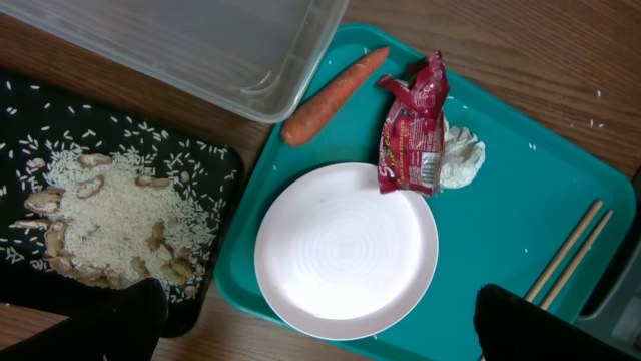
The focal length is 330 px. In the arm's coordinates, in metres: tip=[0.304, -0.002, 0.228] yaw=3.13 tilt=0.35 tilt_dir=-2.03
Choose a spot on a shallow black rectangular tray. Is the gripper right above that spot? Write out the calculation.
Shallow black rectangular tray: at (213, 205)
Going straight down, the gripper lands at: (283, 181)
Offset right in the picture ≈ -0.069 m
Offset up in the picture ≈ -0.023 m
Picture right, in the arm's axes = (cos(yaw), sin(yaw)) = (cos(3.13), sin(3.13)) = (-1.000, 0.012)
Picture up, in the arm's axes = (-sin(yaw), cos(yaw)) = (-0.012, -1.000)
Move = offset right × picture right + offset up × picture up = -0.069 × (-1.000, 0.012) + (-0.023) × (-0.012, -1.000) = (0.069, 0.022) m
New position = tip + move = (0.304, -0.002) + (0.069, 0.022) = (0.373, 0.020) m
Distance to move = √(0.069² + 0.022²) = 0.072 m
Lined up (within 0.02 m)? 0.072 ≥ 0.02, so no
